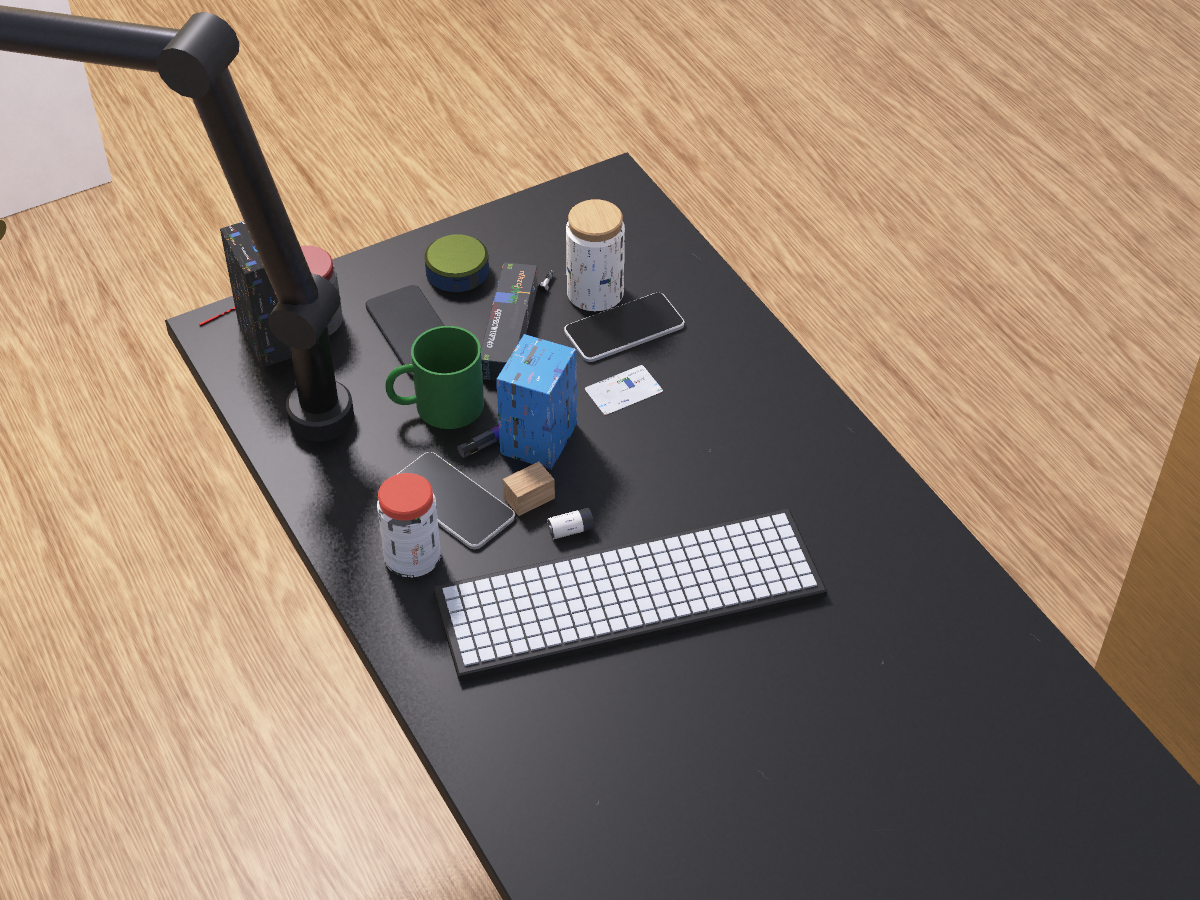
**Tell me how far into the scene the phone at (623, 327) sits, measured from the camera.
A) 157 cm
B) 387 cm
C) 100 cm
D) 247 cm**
D

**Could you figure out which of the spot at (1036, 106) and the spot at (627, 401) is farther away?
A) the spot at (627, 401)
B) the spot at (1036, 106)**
B

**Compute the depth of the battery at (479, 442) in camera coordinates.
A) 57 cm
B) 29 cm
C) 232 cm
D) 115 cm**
C

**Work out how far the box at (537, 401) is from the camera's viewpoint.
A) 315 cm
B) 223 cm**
B

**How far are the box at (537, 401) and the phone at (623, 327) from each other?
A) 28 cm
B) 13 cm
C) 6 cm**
A

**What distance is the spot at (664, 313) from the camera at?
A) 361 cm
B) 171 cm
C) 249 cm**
C

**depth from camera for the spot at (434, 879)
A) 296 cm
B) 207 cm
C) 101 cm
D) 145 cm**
A

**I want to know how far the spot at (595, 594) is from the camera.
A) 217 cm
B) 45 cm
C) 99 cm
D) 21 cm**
A

